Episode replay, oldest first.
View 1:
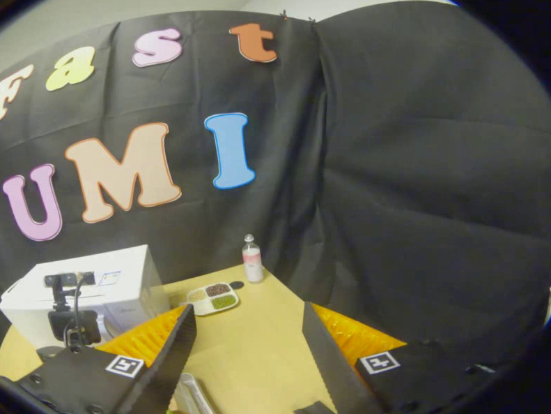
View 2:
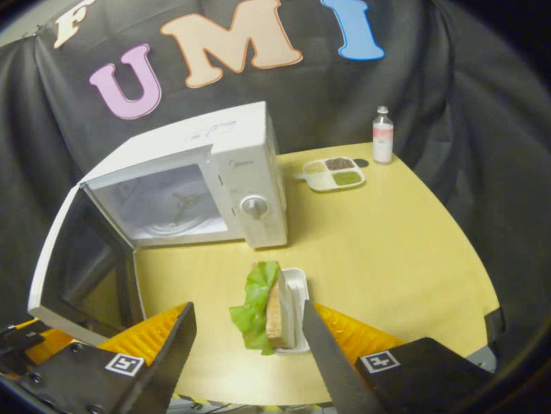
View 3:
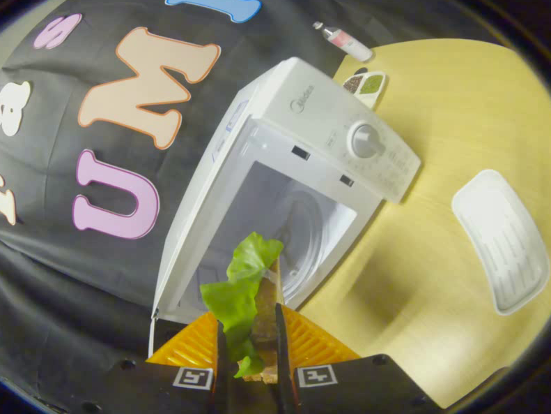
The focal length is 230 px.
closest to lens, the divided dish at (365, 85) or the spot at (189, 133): The divided dish at (365, 85).
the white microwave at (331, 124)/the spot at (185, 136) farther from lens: The spot at (185, 136).
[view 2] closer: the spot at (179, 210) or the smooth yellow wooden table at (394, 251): The smooth yellow wooden table at (394, 251).
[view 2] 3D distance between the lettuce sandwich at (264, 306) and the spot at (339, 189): 0.43 m.
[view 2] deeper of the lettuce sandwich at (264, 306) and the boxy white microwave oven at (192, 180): The boxy white microwave oven.
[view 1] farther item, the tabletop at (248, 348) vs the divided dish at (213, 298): The divided dish.
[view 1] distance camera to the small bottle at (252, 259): 0.72 m.
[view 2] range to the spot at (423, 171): 0.82 m.
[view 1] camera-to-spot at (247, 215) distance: 0.86 m.
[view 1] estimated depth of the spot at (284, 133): 0.86 m.
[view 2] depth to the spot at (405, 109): 0.64 m.
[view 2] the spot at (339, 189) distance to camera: 0.57 m.
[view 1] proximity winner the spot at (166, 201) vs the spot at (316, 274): The spot at (166, 201).
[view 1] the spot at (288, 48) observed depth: 0.80 m.
